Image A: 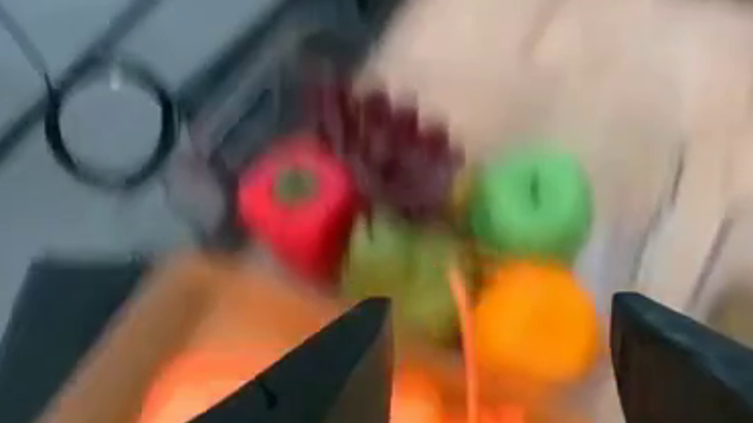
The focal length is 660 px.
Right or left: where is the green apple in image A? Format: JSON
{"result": "right"}
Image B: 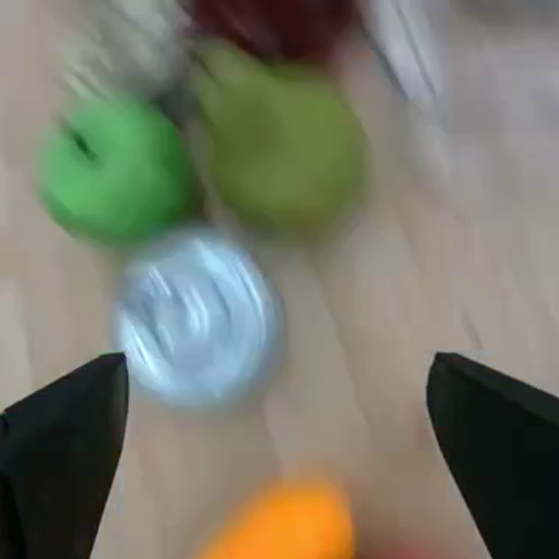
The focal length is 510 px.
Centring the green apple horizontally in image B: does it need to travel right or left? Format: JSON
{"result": "right"}
